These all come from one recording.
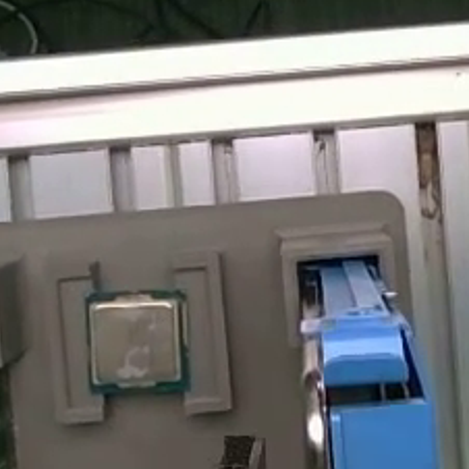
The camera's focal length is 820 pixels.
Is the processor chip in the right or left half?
Left
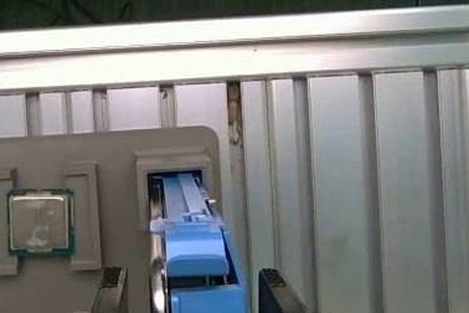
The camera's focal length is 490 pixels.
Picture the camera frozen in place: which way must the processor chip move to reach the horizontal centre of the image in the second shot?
Right
